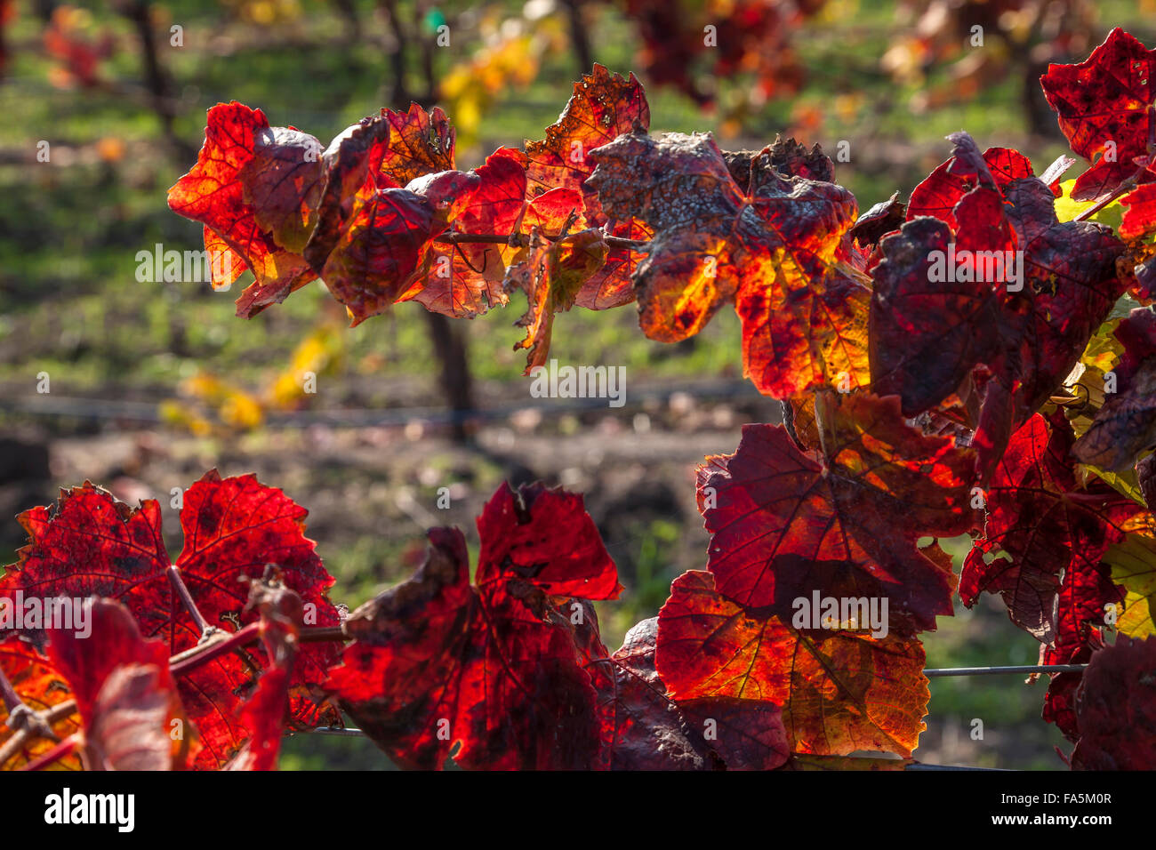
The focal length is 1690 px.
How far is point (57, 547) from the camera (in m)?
0.846
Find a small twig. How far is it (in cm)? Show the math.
Position in the image: (212, 649)
Endpoints: (169, 669), (260, 628)
Apparent span = √((260 - 169)² + (669 - 628)²) = 100 px
Actual span ≈ 4.1 cm
Distance from the camera = focal length · actual span / apparent span = 1690 · 4.1 / 100 = 69.3 cm
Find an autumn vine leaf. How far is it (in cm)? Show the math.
Position in the image: (987, 297)
Endpoints: (983, 476), (1017, 154)
Apparent span = √((1017 - 983)² + (476 - 154)²) = 324 px
Actual span ≈ 14.4 cm
Distance from the camera = focal length · actual span / apparent span = 1690 · 14.4 / 324 = 75.1 cm
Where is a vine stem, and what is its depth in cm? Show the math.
Position in the image: (519, 236)
Endpoints: (436, 238), (648, 243)
Apparent span = √((648 - 436)² + (243 - 238)²) = 212 px
Actual span ≈ 10.5 cm
Distance from the camera = focal length · actual span / apparent span = 1690 · 10.5 / 212 = 83.7 cm
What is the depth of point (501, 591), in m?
0.787
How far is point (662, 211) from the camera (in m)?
0.765
